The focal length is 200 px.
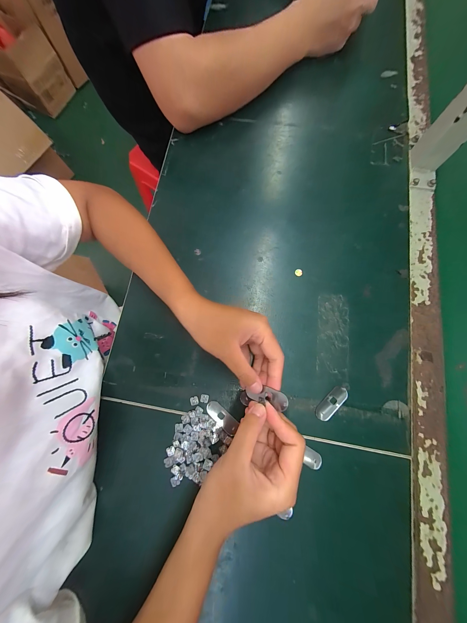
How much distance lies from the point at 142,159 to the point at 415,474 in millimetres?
994

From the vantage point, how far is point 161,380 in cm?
27.3

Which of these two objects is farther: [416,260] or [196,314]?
[416,260]

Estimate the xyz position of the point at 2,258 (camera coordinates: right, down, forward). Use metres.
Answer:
(-0.234, -0.054, 0.207)

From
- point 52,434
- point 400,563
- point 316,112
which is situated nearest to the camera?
point 52,434

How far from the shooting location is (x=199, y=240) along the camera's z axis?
12.55 inches

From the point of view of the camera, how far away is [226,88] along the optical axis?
0.328 meters

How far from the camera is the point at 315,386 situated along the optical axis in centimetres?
26.7

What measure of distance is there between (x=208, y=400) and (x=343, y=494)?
7.47 inches

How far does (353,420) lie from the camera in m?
0.256

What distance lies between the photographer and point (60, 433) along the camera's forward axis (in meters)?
0.201

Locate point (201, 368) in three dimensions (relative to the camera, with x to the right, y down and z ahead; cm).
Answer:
(-4.4, 7.8, 27.7)

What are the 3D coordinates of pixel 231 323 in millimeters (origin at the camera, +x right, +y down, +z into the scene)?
(-2, 12, 208)

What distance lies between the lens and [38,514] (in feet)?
0.580

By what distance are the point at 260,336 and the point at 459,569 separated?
0.723m

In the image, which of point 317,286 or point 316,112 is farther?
point 316,112

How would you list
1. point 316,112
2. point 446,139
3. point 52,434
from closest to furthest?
point 52,434, point 446,139, point 316,112

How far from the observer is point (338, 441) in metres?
0.251

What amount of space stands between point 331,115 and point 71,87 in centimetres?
189.9

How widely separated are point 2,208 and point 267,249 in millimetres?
299

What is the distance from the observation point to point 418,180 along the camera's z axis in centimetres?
32.7

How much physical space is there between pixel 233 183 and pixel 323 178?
143 mm

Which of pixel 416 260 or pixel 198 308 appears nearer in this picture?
pixel 198 308
